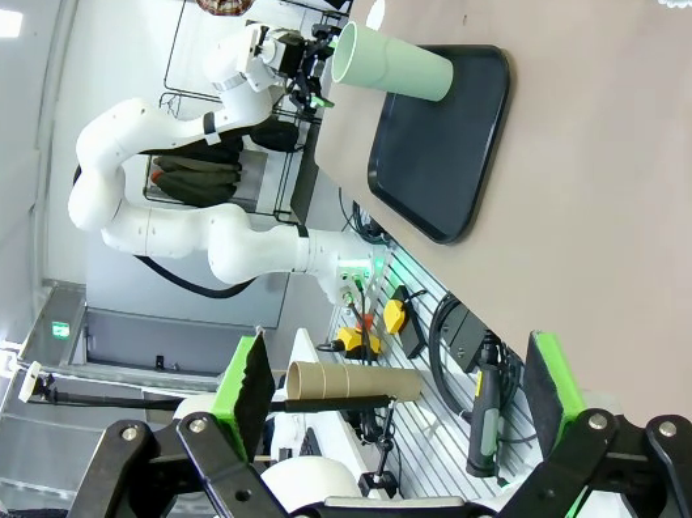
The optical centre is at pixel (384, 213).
Q1. What is the camera-relative position of the cup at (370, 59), in centimeters, with the axes x right, y up, z forward?
A1. (-1.6, 20.5, 58.9)

